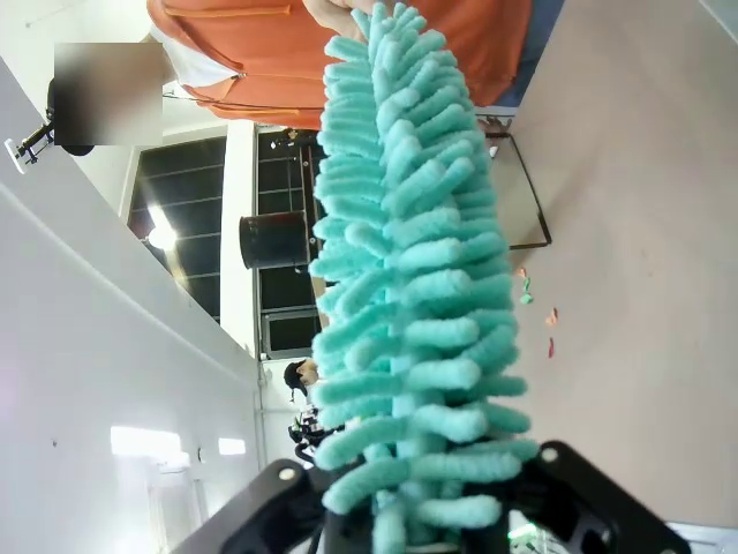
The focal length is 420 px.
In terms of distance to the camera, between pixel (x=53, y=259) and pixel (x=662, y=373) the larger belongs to pixel (x=53, y=259).
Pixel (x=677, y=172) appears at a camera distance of 1.0ft.
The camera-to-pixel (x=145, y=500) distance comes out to 7.4ft.
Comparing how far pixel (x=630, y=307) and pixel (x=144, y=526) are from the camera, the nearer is pixel (x=630, y=307).
